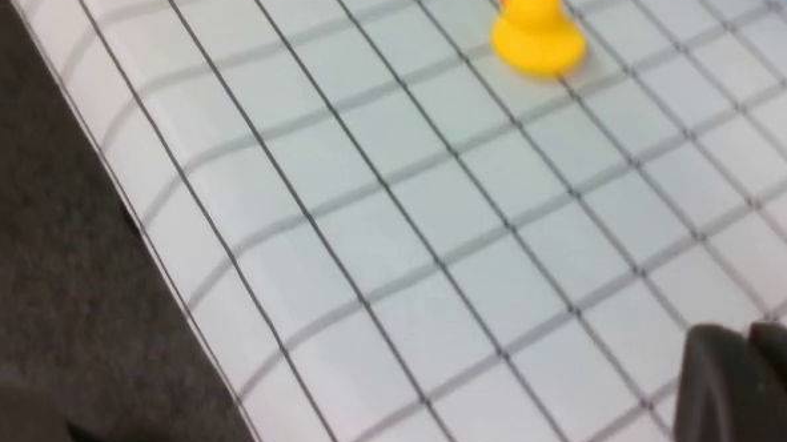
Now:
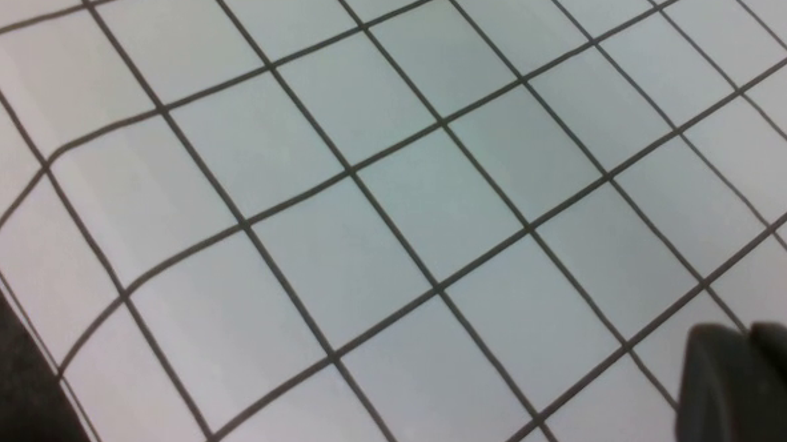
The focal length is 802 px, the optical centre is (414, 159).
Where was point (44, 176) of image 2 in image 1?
[232, 267]
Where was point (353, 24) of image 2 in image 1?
[447, 152]
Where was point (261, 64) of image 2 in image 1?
[378, 183]
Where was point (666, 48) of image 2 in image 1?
[695, 171]
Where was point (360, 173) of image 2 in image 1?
[449, 268]
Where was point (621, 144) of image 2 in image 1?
[652, 248]
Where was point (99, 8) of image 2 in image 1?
[268, 142]
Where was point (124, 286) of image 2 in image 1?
[284, 345]
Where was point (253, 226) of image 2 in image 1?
[372, 305]
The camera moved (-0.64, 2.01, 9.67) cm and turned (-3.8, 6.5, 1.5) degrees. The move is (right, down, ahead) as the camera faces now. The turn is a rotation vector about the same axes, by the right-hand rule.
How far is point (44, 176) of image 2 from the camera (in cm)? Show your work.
Same point in image 1: (232, 267)
Lens distortion: small
Corrected for the turn = (232, 267) rotated by (3.8, -6.5, -1.5) degrees = (137, 222)
Shift in x = 137 - 44 = 93 px
Pixels from centre = 137 - 414 = -277 px
Depth = (focal length · move right - pixels from centre · move ahead) / shift = (802 · (-0.64) - (-277) · 9.67) / 93 = (-513.28 - (-2678.59)) / 93 = 2165.31 / 93 = 23.3 cm
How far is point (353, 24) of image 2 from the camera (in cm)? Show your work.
Same point in image 1: (447, 152)
Lens distortion: small
Corrected for the turn = (447, 152) rotated by (3.8, -6.5, -1.5) degrees = (355, 99)
Shift in y = 99 - 24 = 75 px
Pixels from centre = 99 - 159 = -60 px
Depth = (focal length · move down - pixels from centre · move ahead) / shift = (802 · 2.01 - (-60) · 9.67) / 75 = (1612.02 - (-580.2)) / 75 = 2192.22 / 75 = 29.2 cm
